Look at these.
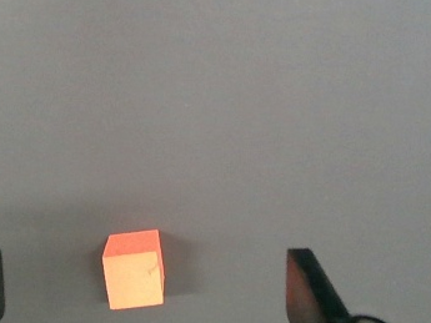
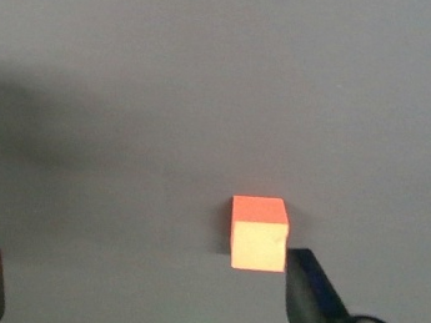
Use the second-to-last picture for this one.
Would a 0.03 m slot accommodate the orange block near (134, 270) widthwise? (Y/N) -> N
